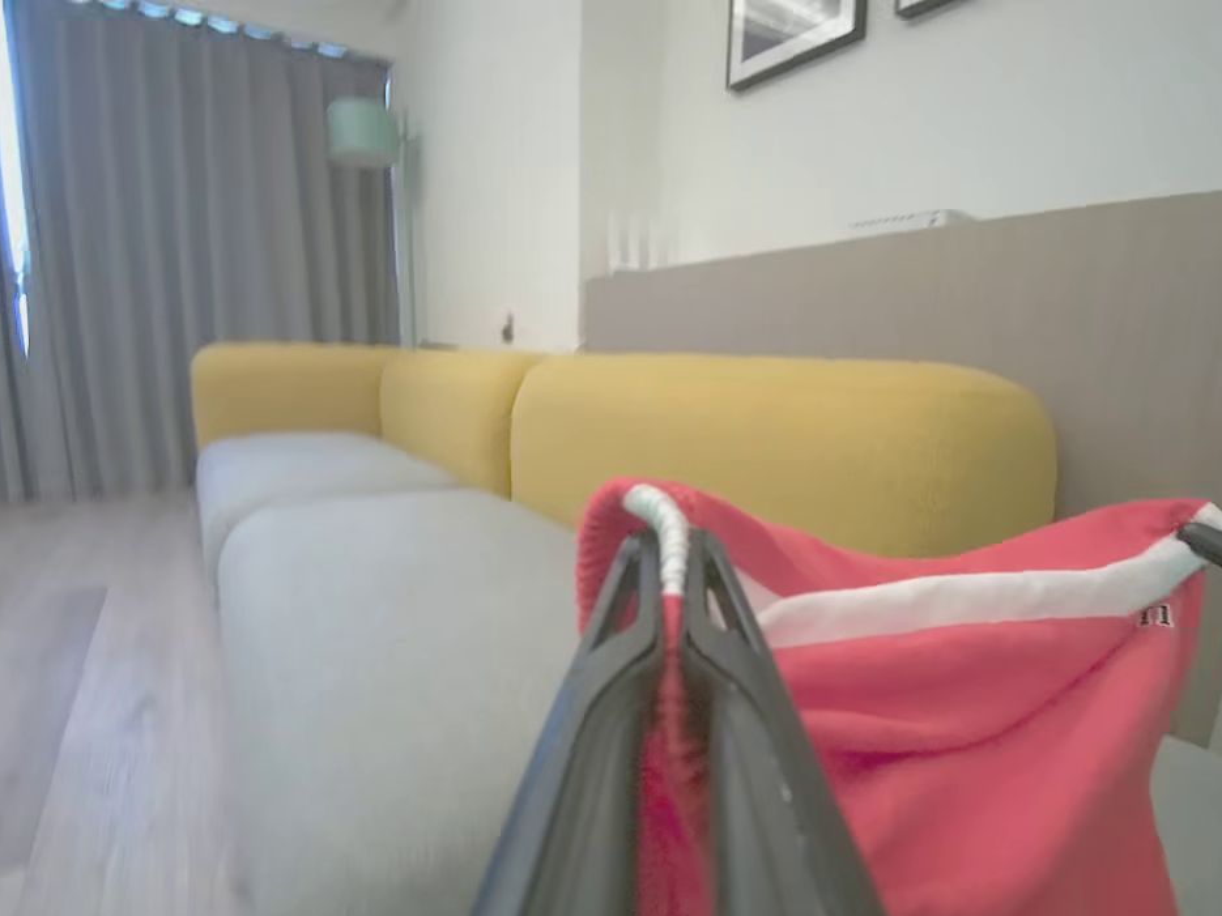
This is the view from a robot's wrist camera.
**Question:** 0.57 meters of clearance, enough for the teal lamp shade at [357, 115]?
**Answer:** Yes.

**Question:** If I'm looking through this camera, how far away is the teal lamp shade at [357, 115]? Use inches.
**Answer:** The camera sees the teal lamp shade at [357, 115] at a depth of 102.6 inches.

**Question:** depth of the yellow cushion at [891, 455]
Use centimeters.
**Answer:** In this image, the depth of the yellow cushion at [891, 455] is roughly 72.6 centimeters.

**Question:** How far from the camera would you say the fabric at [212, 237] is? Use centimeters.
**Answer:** The estimated depth of the fabric at [212, 237] from the camera is 280.4 centimeters.

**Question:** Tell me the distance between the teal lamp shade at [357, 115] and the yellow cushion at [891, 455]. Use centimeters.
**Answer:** The real-world distance between the teal lamp shade at [357, 115] and the yellow cushion at [891, 455] is approximately 288.4 centimeters.

